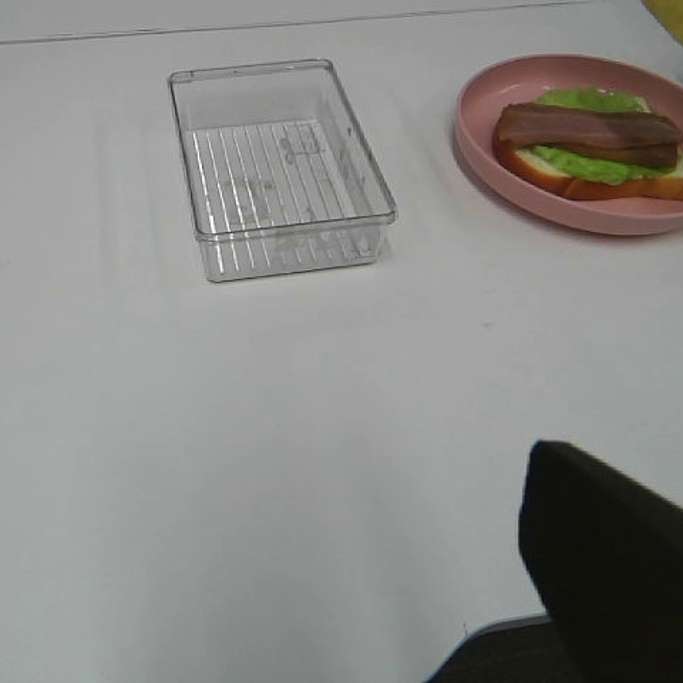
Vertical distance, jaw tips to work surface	240 millimetres
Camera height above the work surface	352 millimetres
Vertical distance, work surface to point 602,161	28 millimetres
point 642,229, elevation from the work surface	15 millimetres
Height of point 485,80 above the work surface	25 millimetres
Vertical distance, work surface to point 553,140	33 millimetres
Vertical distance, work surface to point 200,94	31 millimetres
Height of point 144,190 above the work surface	0 millimetres
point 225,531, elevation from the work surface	0 millimetres
